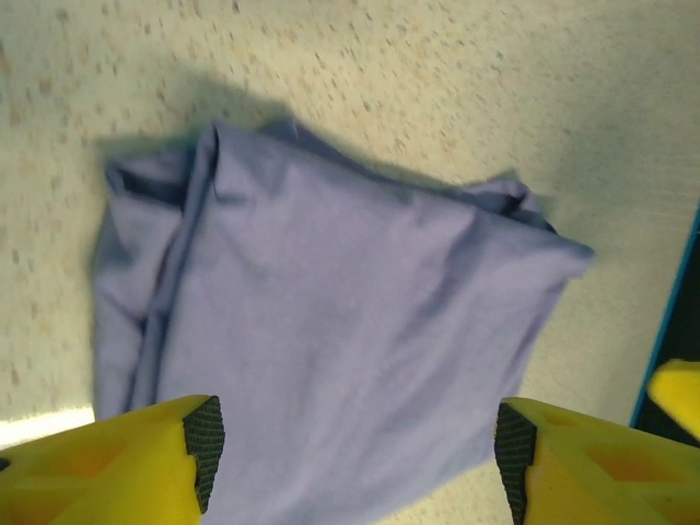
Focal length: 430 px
Between pixel column 257, row 456 and pixel column 311, row 190, which is at greater depth?
A. pixel column 257, row 456
B. pixel column 311, row 190
A
How much distance separates the camera from pixel column 238, row 305?
A. 17.8cm
B. 12.0cm
A
How far would I have to move to get from pixel column 257, row 456 to pixel column 572, row 481 in a straight line?
A. 6.1cm
B. 10.6cm
C. 18.4cm
D. 31.9cm
C
How far off is pixel column 247, row 237 from pixel column 573, row 369?
A. 29.3cm
B. 43.3cm
B
Give me the range from the camera to pixel column 573, row 369.
A. 96.9cm
B. 22.3cm
C. 46.5cm
C
